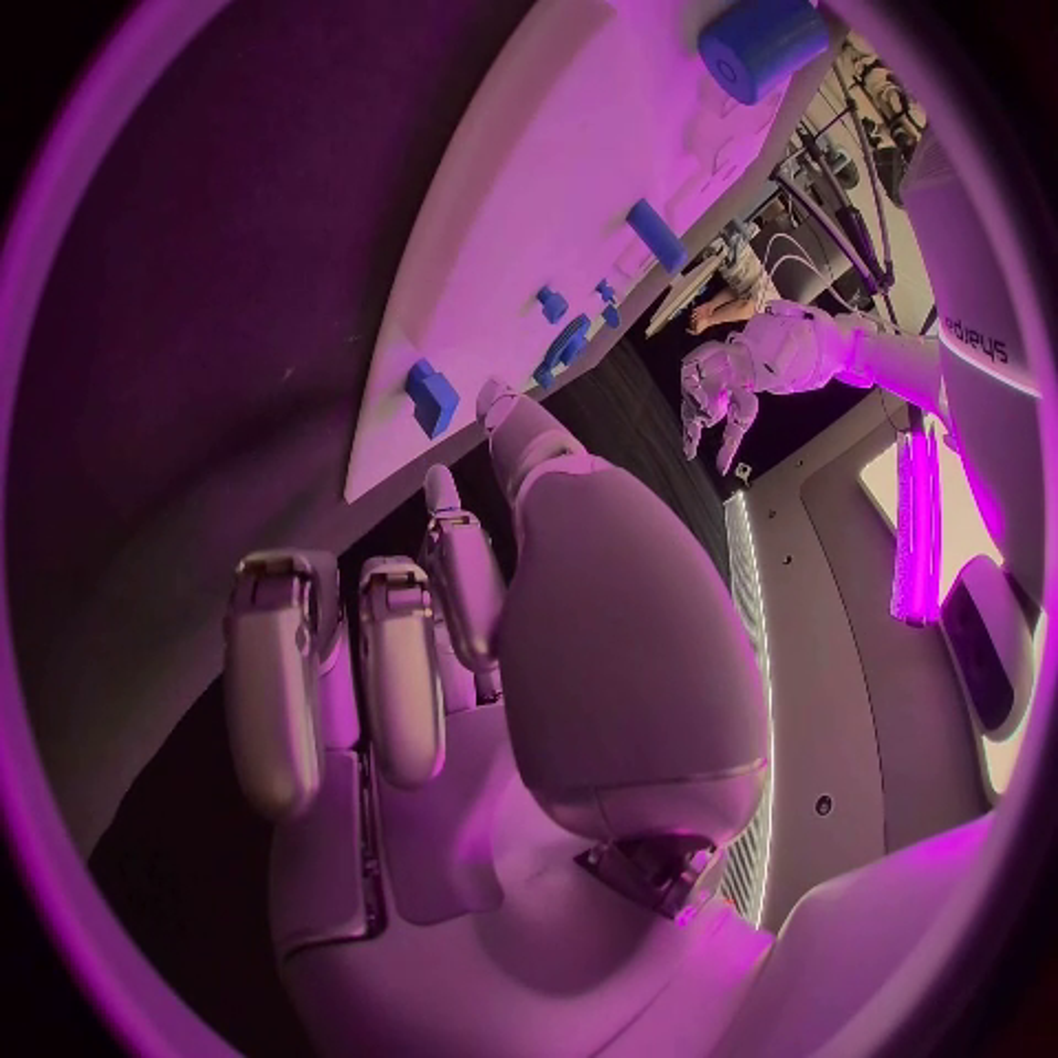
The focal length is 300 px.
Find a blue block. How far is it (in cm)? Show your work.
Pixel: (435, 397)
Edges: (415, 408), (449, 383)
Size in the image = √((449 - 415)² + (408 - 383)²) = 42 px
Physical size ≈ 1.9 cm
Depth = focal length × physical size / size in the image = 300 × 1.9 / 42 = 13.6 cm
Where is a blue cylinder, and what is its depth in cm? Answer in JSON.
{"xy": [640, 219], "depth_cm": 12.1}
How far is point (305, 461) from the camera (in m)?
0.118
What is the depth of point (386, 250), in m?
0.074
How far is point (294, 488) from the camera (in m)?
0.123
